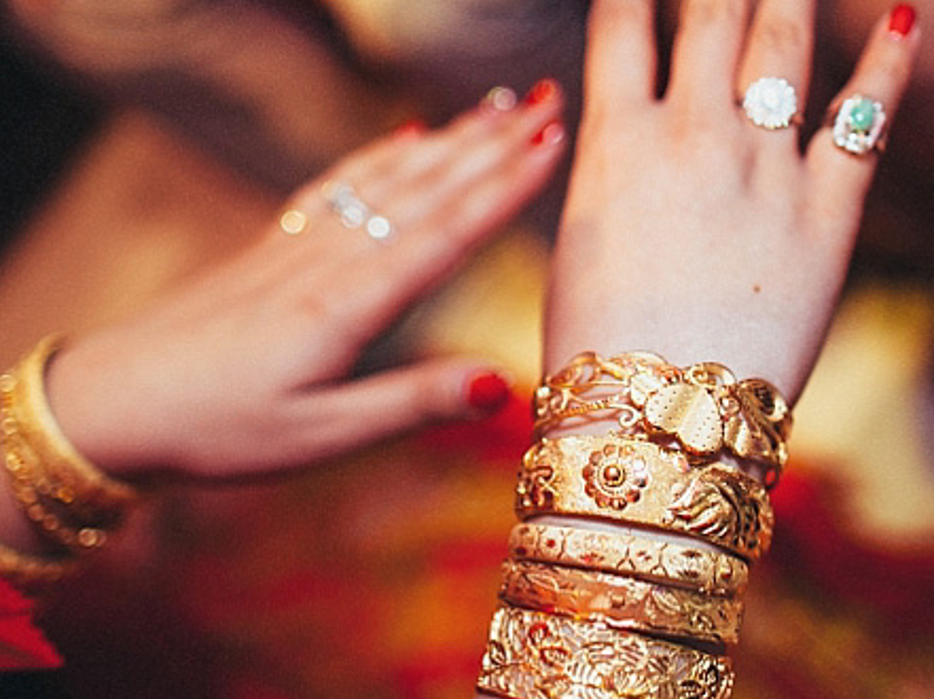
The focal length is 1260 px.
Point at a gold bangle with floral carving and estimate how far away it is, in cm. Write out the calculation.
Position in the image: (647, 490)
Edges: (519, 464), (771, 515)
Size in the image = sqrt((771 - 519)^2 + (515 - 464)^2) = 257 px
Actual size: about 6.5 cm
Distance = focal length * actual size / size in the image = 1260 * 6.5 / 257 = 31.9 cm
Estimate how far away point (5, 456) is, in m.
0.417
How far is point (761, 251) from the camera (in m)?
0.343
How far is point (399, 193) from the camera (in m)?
0.464
